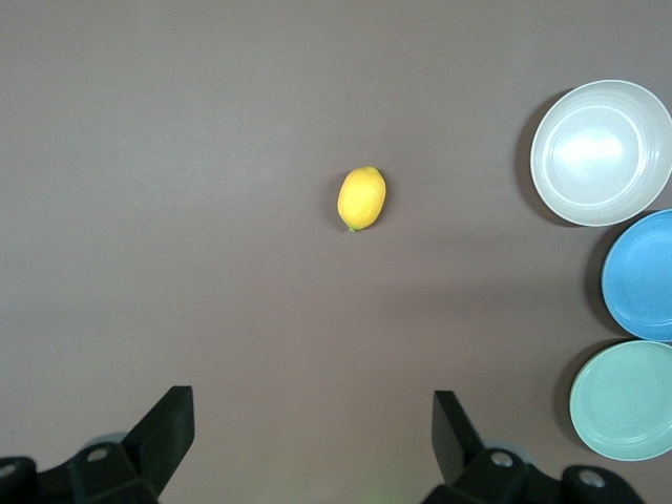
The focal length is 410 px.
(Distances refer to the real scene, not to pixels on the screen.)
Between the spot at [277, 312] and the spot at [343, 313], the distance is 10.3 centimetres.
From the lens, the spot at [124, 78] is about 58.1 centimetres away.
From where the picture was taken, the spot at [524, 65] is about 56.5 centimetres away.
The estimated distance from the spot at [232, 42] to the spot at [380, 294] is 42.2 centimetres.
